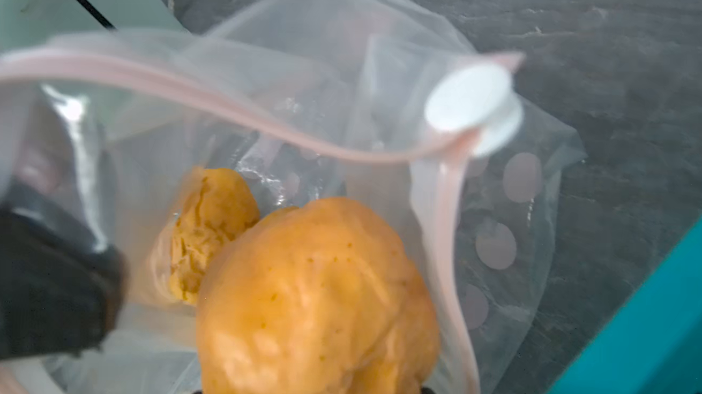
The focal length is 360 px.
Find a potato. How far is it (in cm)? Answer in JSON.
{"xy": [315, 317], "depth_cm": 7.1}
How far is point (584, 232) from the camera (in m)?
0.201
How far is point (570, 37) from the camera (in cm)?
25.1
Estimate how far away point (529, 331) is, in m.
0.191
